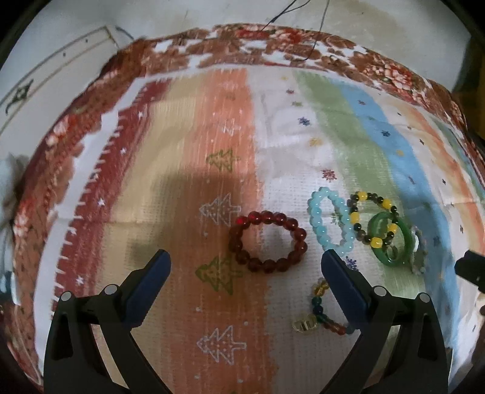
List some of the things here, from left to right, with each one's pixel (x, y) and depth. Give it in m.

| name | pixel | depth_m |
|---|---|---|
| red bead bracelet | [242, 257] | 0.170 |
| multicolored bead bracelet | [319, 290] | 0.152 |
| light blue bead bracelet | [346, 245] | 0.177 |

